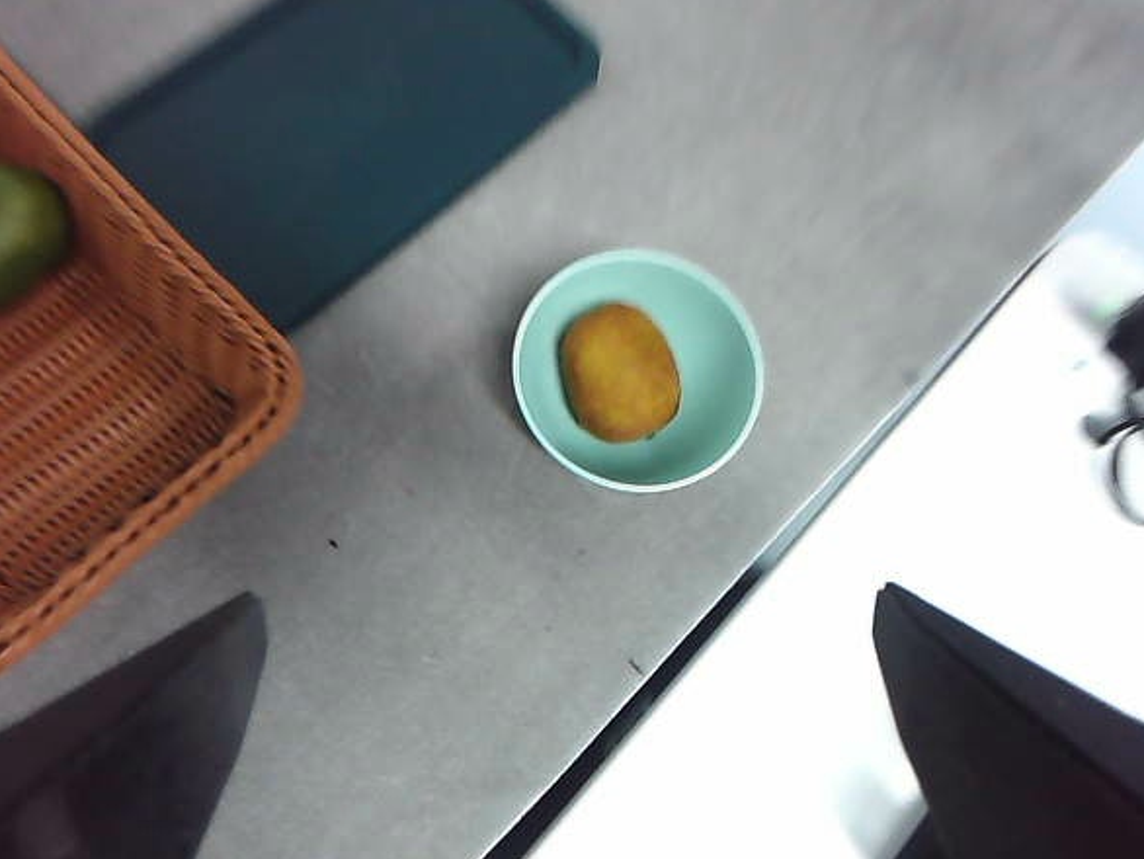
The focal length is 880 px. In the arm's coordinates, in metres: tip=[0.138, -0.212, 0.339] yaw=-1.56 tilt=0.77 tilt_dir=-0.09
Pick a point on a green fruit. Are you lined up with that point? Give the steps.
Green fruit: at (0, 233)
Spot straight below the gripper: (516, 730)
Gap right in the picture ≈ -0.238 m
Gap up in the picture ≈ 0.208 m
Picture right, in the arm's axes = (cos(yaw), sin(yaw)) = (cos(-1.56), sin(-1.56)) = (0.011, -1.000)
Picture up, in the arm's axes = (-sin(yaw), cos(yaw)) = (1.000, 0.011)
Move = gap right × picture right + gap up × picture up = -0.238 × (0.011, -1.000) + 0.208 × (1.000, 0.011) = (0.205, 0.240) m
New position = tip + move = (0.138, -0.212) + (0.205, 0.240) = (0.343, 0.028) m
Distance to move = √(0.205² + 0.240²) = 0.316 m
Lined up (within 0.02 m)? 0.316 ≥ 0.02, so no
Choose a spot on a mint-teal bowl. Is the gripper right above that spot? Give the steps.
Mint-teal bowl: at (703, 321)
Spot straight below the gripper: (516, 730)
Gap right in the picture ≈ 0.090 m
Gap up in the picture ≈ 0.193 m
Picture right, in the arm's axes = (cos(yaw), sin(yaw)) = (cos(-1.56), sin(-1.56)) = (0.011, -1.000)
Picture up, in the arm's axes = (-sin(yaw), cos(yaw)) = (1.000, 0.011)
Move = gap right × picture right + gap up × picture up = 0.090 × (0.011, -1.000) + 0.193 × (1.000, 0.011) = (0.194, -0.088) m
New position = tip + move = (0.138, -0.212) + (0.194, -0.088) = (0.332, -0.300) m
Distance to move = √(0.194² + (-0.088)²) = 0.213 m
Lined up (within 0.02 m)? 0.213 ≥ 0.02, so no
